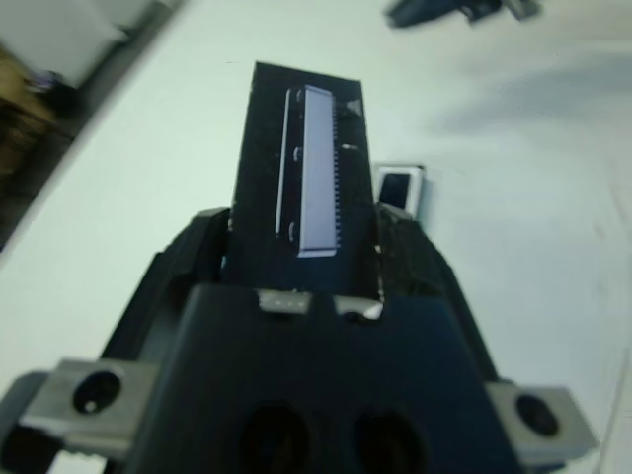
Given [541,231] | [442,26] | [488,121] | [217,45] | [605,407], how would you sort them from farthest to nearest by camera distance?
[217,45]
[442,26]
[488,121]
[541,231]
[605,407]

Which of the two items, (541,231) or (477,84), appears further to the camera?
(477,84)

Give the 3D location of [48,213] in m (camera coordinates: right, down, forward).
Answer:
(-0.435, -0.043, 0.503)

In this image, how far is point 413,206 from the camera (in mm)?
276

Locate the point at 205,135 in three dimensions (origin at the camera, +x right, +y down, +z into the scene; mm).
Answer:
(-146, -162, 459)

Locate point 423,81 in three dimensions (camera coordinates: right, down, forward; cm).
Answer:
(15.8, -19.9, 36.9)

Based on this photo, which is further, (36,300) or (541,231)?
(36,300)

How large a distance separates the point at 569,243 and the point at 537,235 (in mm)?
23

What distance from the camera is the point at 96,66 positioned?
2.371m

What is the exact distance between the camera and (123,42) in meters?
2.470

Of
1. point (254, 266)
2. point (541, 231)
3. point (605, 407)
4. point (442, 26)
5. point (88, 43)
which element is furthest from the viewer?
point (88, 43)

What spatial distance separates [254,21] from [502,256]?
61.3 centimetres

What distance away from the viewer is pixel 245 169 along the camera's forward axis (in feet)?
0.358

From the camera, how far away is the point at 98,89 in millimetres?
2377

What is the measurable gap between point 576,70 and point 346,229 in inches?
15.41

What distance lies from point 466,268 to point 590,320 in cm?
9.1

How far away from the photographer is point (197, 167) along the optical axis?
1.419ft

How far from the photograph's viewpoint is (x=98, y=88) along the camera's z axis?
93.73 inches

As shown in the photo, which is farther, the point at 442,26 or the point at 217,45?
the point at 217,45

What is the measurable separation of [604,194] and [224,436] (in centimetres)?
35.0

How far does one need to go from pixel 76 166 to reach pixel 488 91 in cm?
66.9

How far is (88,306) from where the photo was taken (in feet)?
1.232

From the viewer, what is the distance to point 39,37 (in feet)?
6.328
